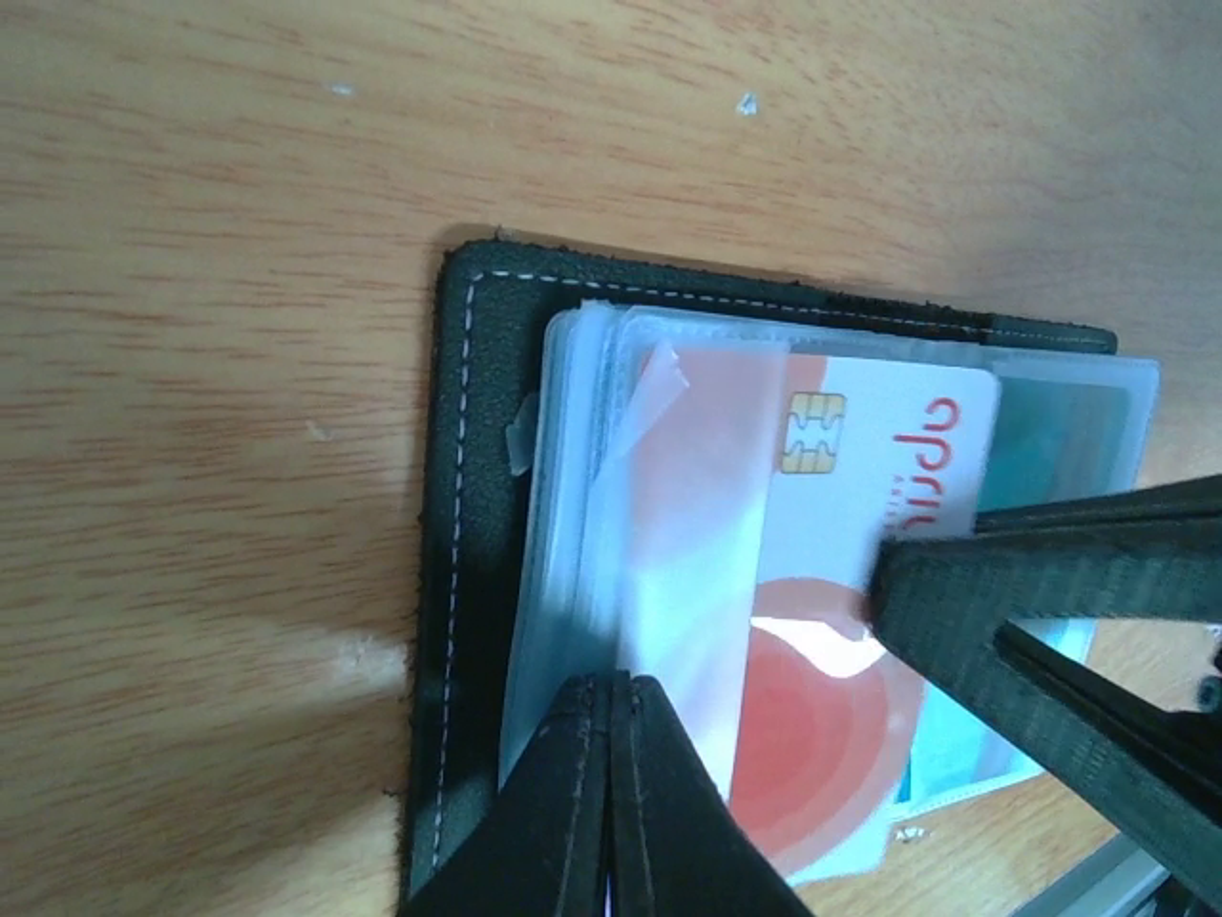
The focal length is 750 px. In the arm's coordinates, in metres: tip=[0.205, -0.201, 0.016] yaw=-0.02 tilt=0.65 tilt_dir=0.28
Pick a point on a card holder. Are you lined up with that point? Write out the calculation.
Card holder: pixel (503, 291)
Going straight down, the gripper lands at: (567, 681)
Offset right in the picture ≈ -0.010 m
Offset up in the picture ≈ 0.053 m
Picture right, in the arm's axes = (cos(yaw), sin(yaw)) = (cos(-0.02), sin(-0.02)) = (1.000, -0.020)
Picture up, in the arm's axes = (-sin(yaw), cos(yaw)) = (0.020, 1.000)
Move = offset right * picture right + offset up * picture up = -0.010 * (1.000, -0.020) + 0.053 * (0.020, 1.000) = (-0.009, 0.053) m
Target = tip + move = (0.205, -0.201) + (-0.009, 0.053) = (0.196, -0.148) m
Distance to move = sqrt((-0.009)^2 + 0.053^2) = 0.054 m
Lined up (within 0.02 m)? 0.054 >= 0.02, so no
